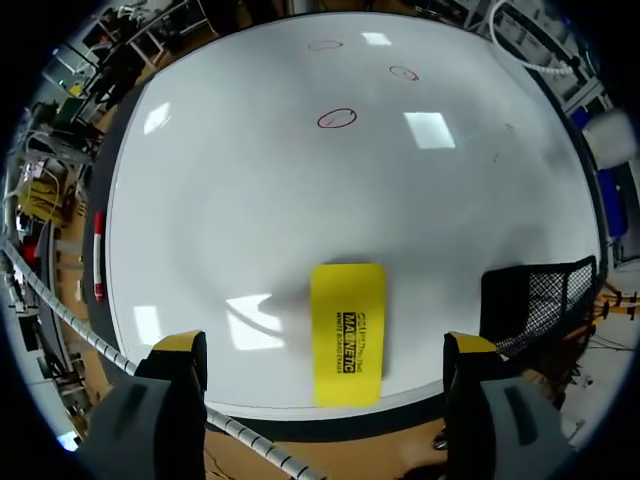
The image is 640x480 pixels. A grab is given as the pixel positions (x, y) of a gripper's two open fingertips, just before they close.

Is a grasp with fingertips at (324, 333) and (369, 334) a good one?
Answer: No

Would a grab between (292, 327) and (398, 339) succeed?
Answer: Yes

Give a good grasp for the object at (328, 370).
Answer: [[300, 334], [392, 333]]

